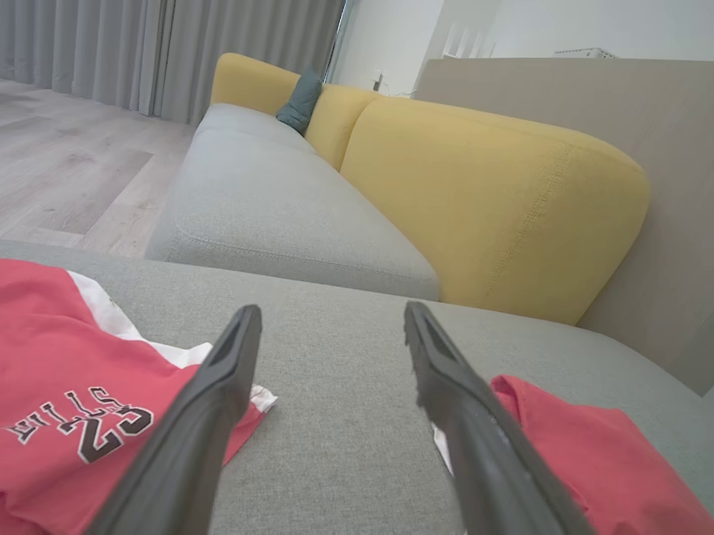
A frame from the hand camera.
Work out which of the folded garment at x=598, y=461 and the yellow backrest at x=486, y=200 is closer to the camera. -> The folded garment
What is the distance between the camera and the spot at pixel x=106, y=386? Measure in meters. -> 0.200 m
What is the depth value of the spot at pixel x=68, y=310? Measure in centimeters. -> 23.4 cm
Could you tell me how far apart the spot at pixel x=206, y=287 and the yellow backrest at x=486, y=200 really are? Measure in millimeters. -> 597 mm
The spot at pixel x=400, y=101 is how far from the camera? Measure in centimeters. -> 135.1 cm
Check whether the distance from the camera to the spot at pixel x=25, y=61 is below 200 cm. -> No
